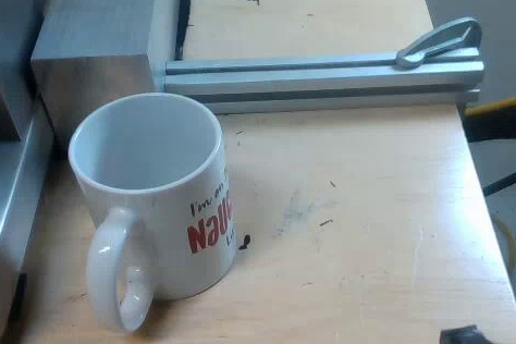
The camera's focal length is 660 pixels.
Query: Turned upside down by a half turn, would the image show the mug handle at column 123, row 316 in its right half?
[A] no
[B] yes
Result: B
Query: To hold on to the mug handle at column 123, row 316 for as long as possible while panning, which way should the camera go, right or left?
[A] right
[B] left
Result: B
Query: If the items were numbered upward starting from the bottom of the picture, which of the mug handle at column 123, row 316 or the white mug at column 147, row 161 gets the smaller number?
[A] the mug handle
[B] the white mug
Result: A
